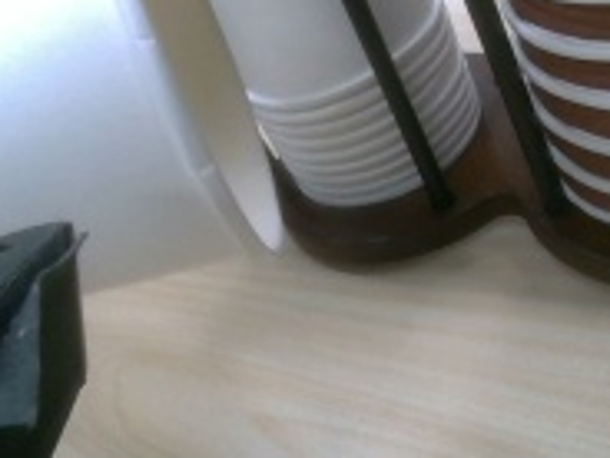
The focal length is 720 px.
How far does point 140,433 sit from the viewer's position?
239 mm

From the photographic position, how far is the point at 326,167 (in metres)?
0.242

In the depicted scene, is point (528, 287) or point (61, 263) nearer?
point (61, 263)

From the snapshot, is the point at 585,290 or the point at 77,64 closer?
the point at 77,64

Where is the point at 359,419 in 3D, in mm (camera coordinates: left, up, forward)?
(-15, -53, 204)

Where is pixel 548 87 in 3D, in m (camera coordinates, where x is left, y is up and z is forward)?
(-0.059, 0.034, 0.174)

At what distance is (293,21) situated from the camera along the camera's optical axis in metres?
0.209

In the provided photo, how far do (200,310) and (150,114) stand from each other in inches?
6.68

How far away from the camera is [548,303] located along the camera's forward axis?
203 millimetres

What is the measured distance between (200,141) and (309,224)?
0.150 metres

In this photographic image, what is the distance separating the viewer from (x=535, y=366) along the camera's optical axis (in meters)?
0.191

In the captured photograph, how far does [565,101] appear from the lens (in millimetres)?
174

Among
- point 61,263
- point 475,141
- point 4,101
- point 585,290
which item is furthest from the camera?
point 475,141

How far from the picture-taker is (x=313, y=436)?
0.677 ft

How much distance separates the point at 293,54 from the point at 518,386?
0.114 m

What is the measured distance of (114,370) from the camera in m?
0.267

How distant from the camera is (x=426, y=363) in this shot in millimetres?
207

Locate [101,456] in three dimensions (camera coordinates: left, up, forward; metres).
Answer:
(0.067, -0.075, 0.239)

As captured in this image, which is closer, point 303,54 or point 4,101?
point 4,101

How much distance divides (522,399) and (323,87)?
0.349 feet

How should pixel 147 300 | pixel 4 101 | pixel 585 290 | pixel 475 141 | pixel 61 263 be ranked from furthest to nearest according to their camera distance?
pixel 147 300, pixel 475 141, pixel 585 290, pixel 4 101, pixel 61 263

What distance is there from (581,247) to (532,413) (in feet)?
0.158

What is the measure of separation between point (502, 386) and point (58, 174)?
13.0 cm
